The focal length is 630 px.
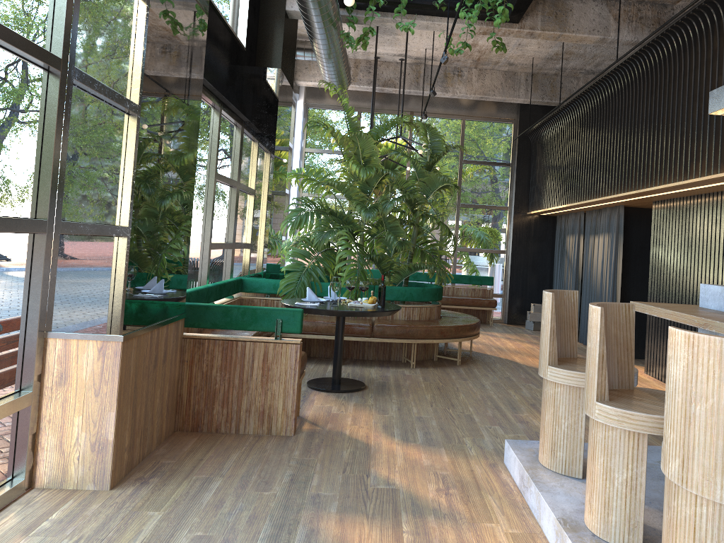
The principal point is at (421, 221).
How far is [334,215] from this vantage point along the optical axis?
25.8 feet

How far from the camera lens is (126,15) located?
3.25 m

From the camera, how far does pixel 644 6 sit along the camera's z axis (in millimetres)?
7606

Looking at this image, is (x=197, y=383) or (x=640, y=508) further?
(x=197, y=383)

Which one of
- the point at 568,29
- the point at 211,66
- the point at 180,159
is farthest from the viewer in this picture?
the point at 568,29

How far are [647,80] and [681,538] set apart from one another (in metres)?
5.49

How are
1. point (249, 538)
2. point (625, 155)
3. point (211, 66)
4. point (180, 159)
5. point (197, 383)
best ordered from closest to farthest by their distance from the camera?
point (249, 538) < point (180, 159) < point (197, 383) < point (211, 66) < point (625, 155)

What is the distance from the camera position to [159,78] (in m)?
3.47

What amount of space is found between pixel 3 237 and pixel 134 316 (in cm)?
75

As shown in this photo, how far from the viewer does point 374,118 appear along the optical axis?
11.6 metres

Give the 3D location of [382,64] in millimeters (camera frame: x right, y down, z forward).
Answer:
(-673, -2684, 10759)

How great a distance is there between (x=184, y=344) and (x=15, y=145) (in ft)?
5.78

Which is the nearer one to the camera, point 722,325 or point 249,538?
point 249,538

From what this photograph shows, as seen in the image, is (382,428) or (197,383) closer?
(197,383)

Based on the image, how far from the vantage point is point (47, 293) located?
316 centimetres

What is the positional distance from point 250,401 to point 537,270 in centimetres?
797

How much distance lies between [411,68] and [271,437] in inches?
307

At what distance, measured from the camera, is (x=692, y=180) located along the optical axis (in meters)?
5.43

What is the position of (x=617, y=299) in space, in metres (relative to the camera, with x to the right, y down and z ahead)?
(2.55, 1.02, 8.18)

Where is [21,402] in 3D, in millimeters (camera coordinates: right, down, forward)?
(-1911, 866, 2999)

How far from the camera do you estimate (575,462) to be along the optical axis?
335 centimetres

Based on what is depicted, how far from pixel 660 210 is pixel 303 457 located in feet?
16.8

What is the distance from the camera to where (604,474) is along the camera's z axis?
2655mm
